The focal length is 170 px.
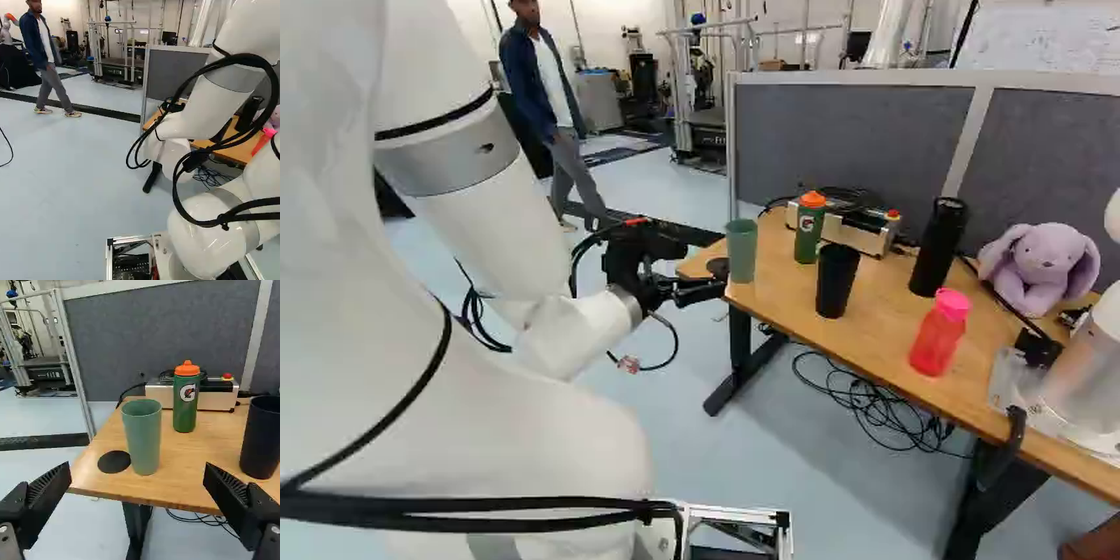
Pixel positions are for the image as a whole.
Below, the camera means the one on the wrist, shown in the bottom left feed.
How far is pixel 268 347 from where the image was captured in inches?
27.86

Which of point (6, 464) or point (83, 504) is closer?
point (83, 504)

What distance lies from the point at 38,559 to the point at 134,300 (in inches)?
51.53

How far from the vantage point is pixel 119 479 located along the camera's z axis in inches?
15.67

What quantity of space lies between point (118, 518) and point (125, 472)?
2.406 feet

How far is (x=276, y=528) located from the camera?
0.103m

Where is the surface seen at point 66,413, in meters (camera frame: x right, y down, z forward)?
(-1.038, -0.093, 2.402)

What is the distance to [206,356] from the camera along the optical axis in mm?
775

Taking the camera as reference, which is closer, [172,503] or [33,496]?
[33,496]

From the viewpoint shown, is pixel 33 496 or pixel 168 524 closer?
pixel 33 496

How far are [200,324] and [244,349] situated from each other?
0.688 ft

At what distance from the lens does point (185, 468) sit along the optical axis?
41.7 centimetres

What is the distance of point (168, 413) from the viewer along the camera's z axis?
0.687m

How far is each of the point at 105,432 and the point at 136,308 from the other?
553 millimetres

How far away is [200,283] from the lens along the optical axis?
65.9cm

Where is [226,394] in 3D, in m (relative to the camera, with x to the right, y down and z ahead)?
(0.309, -0.091, 0.624)

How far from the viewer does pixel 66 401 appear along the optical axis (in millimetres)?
2834
